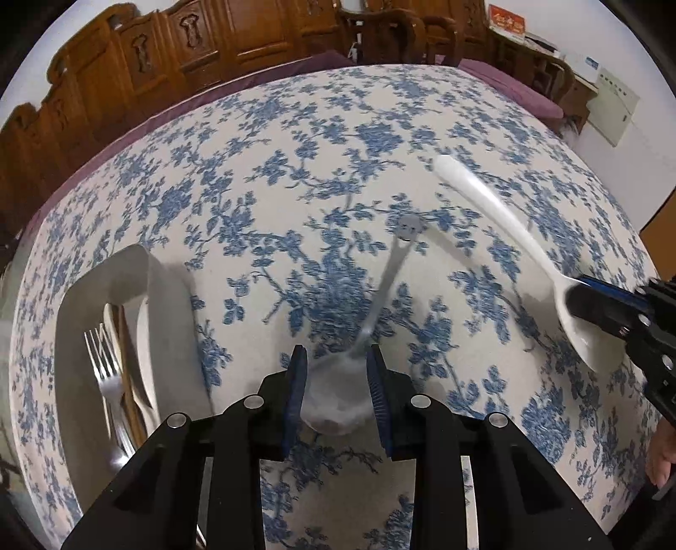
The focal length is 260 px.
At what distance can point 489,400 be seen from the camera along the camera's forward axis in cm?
13.0

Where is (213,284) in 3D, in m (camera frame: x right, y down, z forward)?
(-0.092, -0.002, 0.178)

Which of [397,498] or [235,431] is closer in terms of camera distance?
[235,431]

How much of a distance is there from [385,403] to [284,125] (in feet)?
1.027

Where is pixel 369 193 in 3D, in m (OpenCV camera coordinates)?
(0.027, -0.079, 0.207)

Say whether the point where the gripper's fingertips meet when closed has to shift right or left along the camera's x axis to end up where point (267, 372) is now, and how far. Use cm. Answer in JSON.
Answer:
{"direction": "left", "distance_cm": 4.3}

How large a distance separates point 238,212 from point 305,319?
11.6 centimetres

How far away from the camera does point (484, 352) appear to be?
0.144 m

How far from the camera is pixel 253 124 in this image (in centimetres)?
28.0

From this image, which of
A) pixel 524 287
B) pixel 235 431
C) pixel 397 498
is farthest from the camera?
pixel 524 287

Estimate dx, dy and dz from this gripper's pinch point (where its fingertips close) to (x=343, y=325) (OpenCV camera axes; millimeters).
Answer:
(4, -11, 28)

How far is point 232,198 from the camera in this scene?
0.216 metres

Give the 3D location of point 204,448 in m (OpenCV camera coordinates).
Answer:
(-0.043, 0.051, 0.063)

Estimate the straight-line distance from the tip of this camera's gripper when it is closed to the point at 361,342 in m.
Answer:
0.027

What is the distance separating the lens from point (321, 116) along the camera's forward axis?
274 millimetres

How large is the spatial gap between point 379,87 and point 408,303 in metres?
0.359

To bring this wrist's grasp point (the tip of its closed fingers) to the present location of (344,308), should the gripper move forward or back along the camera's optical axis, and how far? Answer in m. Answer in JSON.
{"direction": "forward", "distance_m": 0.033}

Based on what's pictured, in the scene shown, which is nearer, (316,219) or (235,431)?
(235,431)

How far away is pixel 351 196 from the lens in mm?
206

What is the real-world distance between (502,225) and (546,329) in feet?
0.334

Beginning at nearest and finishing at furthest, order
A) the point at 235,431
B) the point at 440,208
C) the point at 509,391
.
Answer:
the point at 235,431, the point at 509,391, the point at 440,208

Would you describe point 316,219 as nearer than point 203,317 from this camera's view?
No

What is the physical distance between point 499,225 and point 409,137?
18.9 cm

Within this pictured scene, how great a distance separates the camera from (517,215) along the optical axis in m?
0.191

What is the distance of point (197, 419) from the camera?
11.7 centimetres

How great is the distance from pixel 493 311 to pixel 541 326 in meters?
0.046

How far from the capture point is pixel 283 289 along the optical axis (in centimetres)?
17.2
